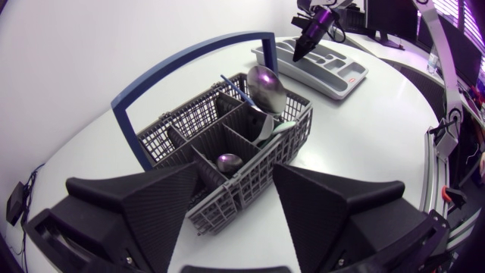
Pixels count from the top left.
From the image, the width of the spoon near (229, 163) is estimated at 2.4 centimeters.
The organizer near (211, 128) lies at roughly 21.9 centimeters from the camera.
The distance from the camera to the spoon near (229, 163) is 16.7 centimeters.
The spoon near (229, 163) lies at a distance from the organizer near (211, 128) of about 6.7 centimeters.
